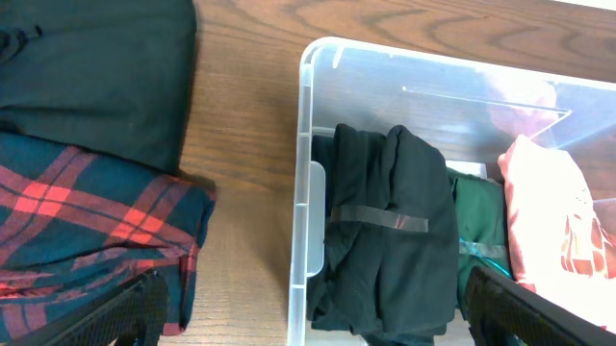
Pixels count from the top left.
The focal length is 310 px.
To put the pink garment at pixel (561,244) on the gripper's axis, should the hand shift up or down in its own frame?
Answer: Down.
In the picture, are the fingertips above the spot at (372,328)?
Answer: Yes.
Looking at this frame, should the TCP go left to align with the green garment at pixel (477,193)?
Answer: No.
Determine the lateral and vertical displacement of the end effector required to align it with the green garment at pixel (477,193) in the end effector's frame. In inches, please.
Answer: Right: 6.6 in, down: 3.2 in.
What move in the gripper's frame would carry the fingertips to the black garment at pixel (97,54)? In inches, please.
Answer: Left: 8.0 in, up: 1.7 in, forward: 9.7 in.
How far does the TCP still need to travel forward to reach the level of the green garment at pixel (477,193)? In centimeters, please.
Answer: Roughly 19.8 cm.
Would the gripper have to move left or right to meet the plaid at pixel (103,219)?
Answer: Left.
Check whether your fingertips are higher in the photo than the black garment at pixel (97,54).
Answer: No.
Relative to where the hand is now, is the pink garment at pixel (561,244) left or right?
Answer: Right.
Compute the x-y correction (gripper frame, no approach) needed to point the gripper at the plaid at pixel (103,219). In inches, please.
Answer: Left: 6.7 in, down: 2.9 in.
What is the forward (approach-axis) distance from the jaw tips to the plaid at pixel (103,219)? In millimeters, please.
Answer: Roughly 141 mm.
